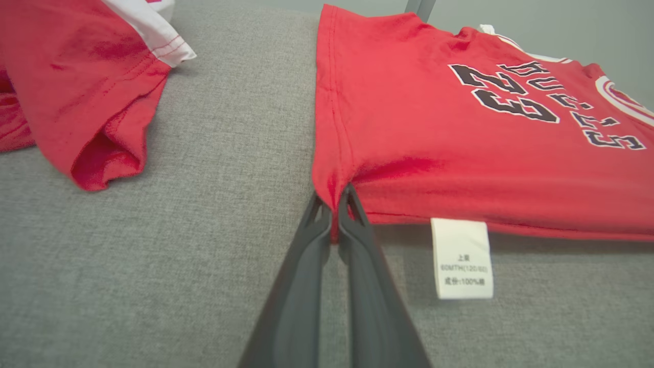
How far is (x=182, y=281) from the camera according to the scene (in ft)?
0.357

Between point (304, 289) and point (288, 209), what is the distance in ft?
0.245

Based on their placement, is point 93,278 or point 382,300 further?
point 93,278

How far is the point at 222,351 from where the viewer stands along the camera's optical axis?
9.8 centimetres

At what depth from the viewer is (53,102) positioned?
12.1 cm

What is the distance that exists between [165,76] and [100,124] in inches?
2.89

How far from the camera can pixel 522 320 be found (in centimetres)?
12.0

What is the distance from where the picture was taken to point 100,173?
12.6cm

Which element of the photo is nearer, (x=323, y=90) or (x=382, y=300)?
(x=382, y=300)

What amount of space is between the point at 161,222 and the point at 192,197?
0.019 m

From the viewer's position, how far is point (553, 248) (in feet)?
0.469

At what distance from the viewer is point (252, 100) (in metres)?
0.180

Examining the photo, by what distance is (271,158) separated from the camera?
15.2 centimetres

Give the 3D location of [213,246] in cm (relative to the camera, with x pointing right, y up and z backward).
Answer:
(-5.4, -3.4, -11.9)

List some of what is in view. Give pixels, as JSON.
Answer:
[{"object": "white care label", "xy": [462, 258]}, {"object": "red cloth", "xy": [409, 133]}]

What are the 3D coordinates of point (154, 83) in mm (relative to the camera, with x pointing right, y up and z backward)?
(-122, 66, -172)

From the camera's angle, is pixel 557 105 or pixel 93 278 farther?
pixel 557 105

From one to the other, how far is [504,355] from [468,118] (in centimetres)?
16.3
